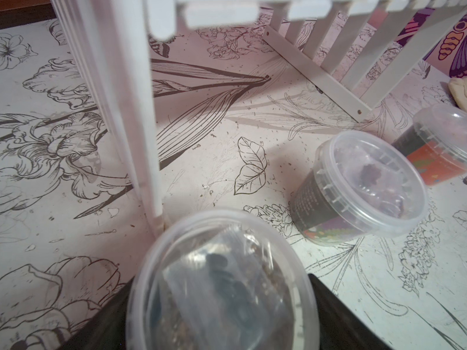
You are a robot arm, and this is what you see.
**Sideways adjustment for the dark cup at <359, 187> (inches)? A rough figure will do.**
It comes to 3 in right.

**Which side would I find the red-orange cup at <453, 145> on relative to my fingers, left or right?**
Easy: right.

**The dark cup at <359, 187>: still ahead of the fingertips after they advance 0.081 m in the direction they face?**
No

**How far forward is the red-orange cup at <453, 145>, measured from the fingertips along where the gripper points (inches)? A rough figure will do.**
It's 4 in.

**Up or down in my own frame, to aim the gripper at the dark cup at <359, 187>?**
Move up.

